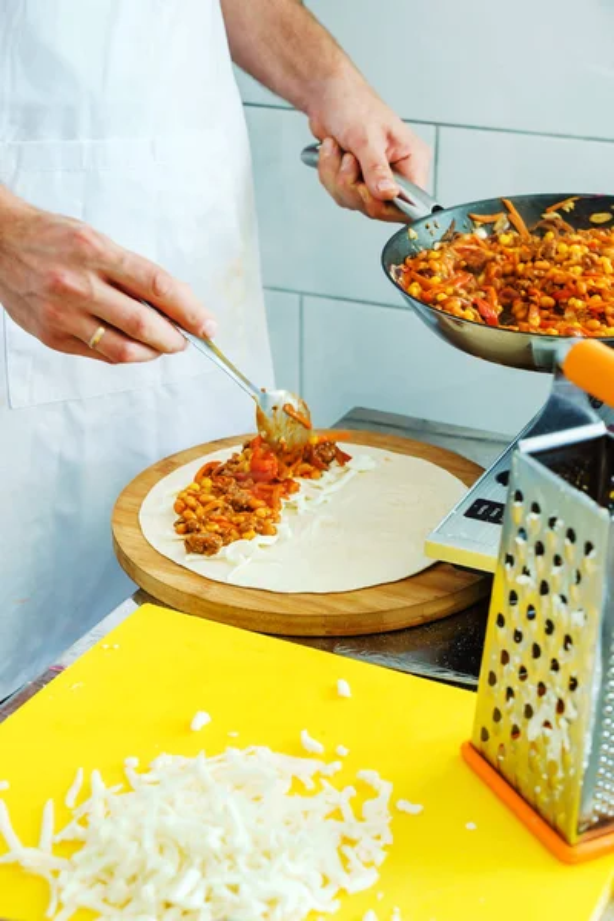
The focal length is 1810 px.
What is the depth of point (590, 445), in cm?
112.5
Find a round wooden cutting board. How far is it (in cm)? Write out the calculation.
Position in the image: (297, 607)
Opposite edges: (118, 557), (487, 582)
Span in the image = sqrt((487 - 118)**2 + (582 - 557)**2) = 370 px
Physical span ~ 27.6 cm
Depth = focal length * physical span / span in the image = 1810 * 27.6 / 370 = 135.0 cm
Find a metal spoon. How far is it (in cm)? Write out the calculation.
Position in the image: (269, 402)
Opposite edges: (148, 304), (307, 439)
Span in the image = sqrt((307 - 148)**2 + (439 - 304)**2) = 209 px
Physical span ~ 17.9 cm
Depth = focal length * physical span / span in the image = 1810 * 17.9 / 209 = 155.0 cm
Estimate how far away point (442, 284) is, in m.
1.456
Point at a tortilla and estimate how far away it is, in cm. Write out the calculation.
Position in the image: (323, 527)
Opposite edges: (154, 545), (461, 496)
Span in the image = sqrt((461 - 154)**2 + (545 - 496)**2) = 311 px
Physical span ~ 25.0 cm
Depth = focal length * physical span / span in the image = 1810 * 25.0 / 311 = 145.5 cm
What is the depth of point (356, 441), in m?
1.627
